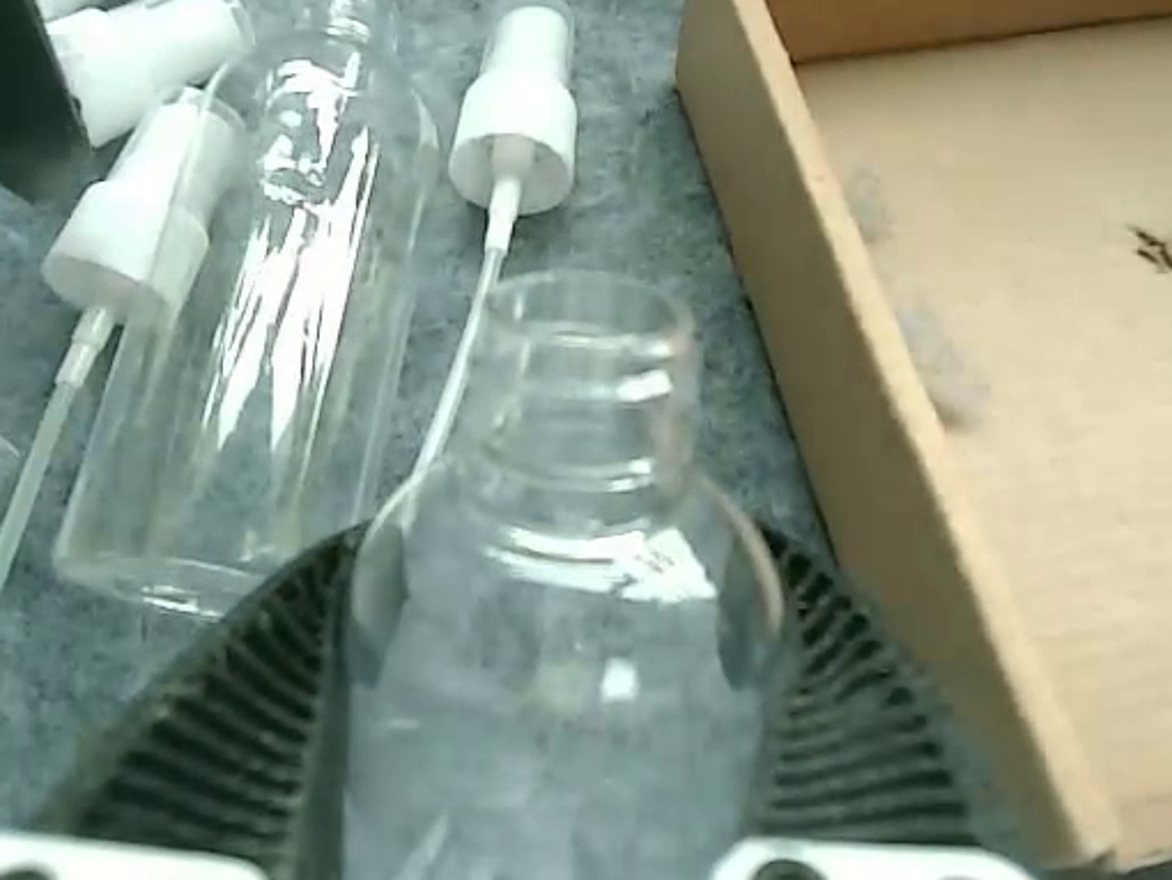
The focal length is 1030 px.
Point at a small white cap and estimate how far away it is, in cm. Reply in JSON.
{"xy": [520, 116], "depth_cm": 18.5}
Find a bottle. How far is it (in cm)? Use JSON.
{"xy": [244, 414], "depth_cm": 18.2}
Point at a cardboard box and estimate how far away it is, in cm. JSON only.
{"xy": [1005, 49], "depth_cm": 22.2}
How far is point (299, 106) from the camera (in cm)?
20.8
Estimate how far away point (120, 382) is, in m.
0.183
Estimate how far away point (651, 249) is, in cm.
20.0
